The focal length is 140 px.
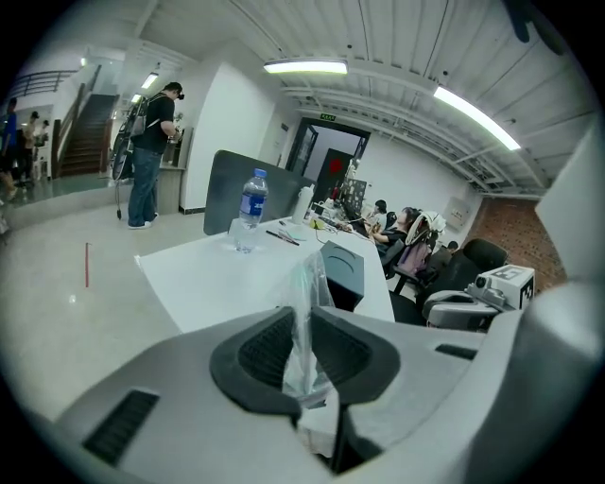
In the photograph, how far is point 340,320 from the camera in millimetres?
76

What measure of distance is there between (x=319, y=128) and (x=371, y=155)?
5.468 ft

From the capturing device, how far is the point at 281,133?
2.955 meters

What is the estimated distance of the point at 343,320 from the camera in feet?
0.247

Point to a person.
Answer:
(149,152)

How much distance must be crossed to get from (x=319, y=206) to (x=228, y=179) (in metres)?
0.844

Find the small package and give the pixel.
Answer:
(307, 289)

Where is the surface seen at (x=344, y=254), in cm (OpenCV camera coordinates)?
(14.3, 4.9, 46.6)

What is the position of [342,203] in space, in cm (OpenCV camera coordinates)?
(41.1, -36.7, 138.2)

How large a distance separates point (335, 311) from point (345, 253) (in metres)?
0.402

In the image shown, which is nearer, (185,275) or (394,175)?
(185,275)

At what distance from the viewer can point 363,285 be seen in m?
0.328

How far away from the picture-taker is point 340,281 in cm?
31.6

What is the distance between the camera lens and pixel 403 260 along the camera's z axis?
51.16 inches

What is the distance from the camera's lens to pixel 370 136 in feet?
9.043

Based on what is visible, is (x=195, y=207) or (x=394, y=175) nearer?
(x=195, y=207)

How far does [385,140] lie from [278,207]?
11.647 feet

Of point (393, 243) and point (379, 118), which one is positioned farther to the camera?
point (379, 118)

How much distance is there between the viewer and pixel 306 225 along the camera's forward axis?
0.844 metres
